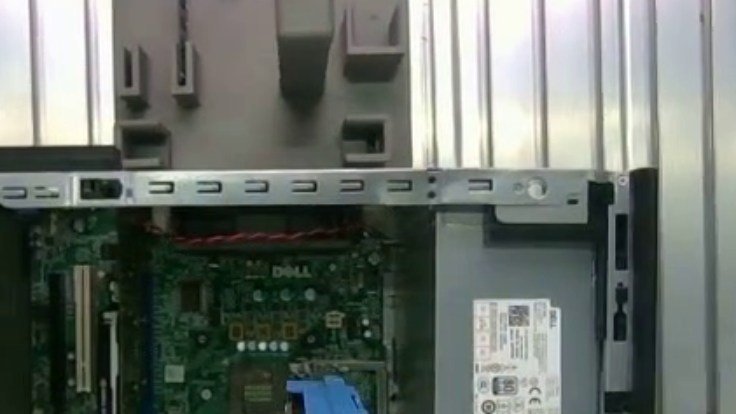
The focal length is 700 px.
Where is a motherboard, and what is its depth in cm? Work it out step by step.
Position in the image: (173, 332)
Opposite edges: (34, 385), (390, 385)
Span in pixels = 390 - 34 = 356 px
Physical span ≈ 24.4 cm
Depth = focal length * physical span / span in pixels = 700 * 24.4 / 356 = 48.0 cm
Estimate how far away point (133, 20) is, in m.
0.483
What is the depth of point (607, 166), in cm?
49.5
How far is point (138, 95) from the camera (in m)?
0.463
